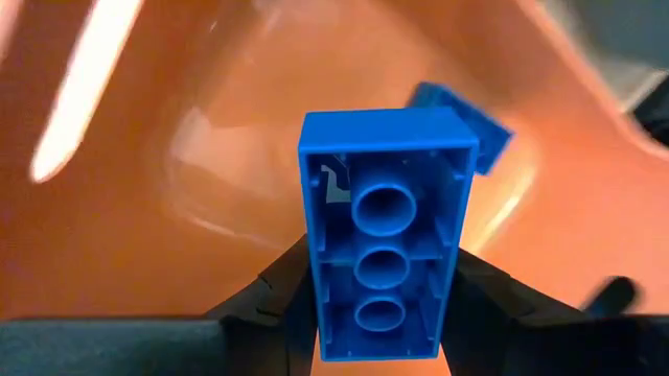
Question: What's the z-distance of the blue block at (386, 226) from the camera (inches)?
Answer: about 2.8 in

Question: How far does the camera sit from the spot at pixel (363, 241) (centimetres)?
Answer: about 7.6 cm

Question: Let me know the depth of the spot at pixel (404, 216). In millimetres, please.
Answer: about 71 mm

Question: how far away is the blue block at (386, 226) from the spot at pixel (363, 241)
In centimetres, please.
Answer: about 0.8 cm

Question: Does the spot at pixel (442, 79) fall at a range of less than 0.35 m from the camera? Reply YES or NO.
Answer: YES

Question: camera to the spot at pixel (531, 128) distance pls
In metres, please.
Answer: about 0.221 m

